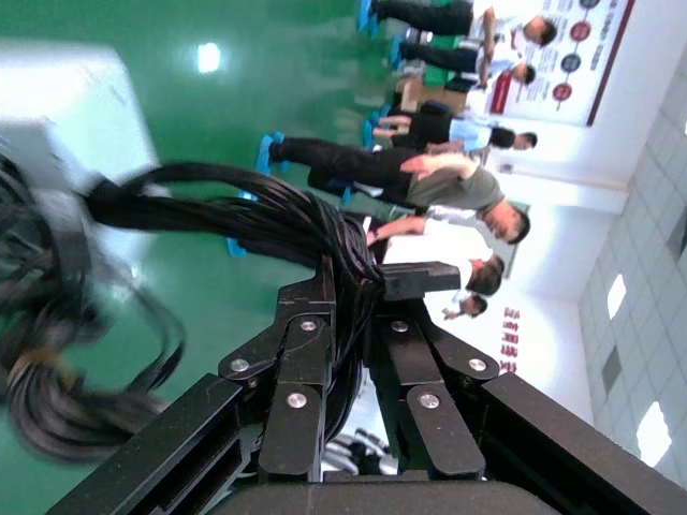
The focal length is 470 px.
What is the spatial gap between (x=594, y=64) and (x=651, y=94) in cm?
72.3

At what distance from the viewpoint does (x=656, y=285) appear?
15.586ft

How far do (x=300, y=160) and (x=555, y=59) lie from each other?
4595mm

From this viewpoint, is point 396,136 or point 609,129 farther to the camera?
point 609,129

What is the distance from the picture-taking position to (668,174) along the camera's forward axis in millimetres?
5069

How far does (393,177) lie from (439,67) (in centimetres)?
250.6

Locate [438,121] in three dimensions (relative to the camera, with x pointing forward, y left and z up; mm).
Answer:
(4364, -861, 1245)

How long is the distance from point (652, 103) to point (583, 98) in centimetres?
72.2

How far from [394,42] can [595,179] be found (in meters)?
3.38

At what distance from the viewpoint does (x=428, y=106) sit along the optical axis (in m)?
4.77

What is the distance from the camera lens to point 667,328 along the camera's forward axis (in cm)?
437.3

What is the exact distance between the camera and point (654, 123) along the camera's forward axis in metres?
5.67

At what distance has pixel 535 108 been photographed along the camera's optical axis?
6.17m

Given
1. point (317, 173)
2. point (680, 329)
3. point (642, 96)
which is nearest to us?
point (317, 173)

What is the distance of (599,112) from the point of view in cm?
589.8

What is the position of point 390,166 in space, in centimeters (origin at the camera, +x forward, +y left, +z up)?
(265.6, -25.6, 50.8)

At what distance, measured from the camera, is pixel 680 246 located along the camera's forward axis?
4.49 m

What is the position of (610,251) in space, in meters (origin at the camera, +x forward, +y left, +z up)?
(6.111, -3.359, 0.072)

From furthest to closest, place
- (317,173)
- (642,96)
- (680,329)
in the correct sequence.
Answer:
(642,96) > (680,329) > (317,173)

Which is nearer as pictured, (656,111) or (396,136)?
(396,136)

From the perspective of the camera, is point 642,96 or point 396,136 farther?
point 642,96

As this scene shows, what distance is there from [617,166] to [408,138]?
10.565ft

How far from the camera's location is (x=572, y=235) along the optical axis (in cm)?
645.8
